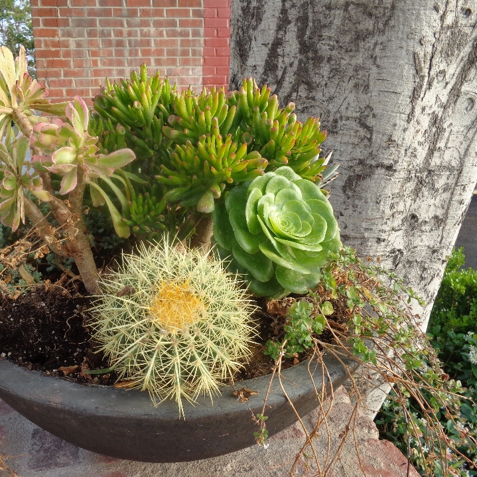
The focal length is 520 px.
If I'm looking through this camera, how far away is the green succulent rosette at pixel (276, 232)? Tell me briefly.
Maybe 83.3 cm.
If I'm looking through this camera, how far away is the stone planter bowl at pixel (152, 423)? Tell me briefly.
Maybe 72.1 cm.
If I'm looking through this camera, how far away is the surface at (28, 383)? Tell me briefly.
Maybe 77.2 cm.
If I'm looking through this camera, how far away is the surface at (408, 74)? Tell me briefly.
Maybe 99.3 cm.
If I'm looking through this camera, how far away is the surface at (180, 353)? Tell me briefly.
Maybe 74.7 cm.
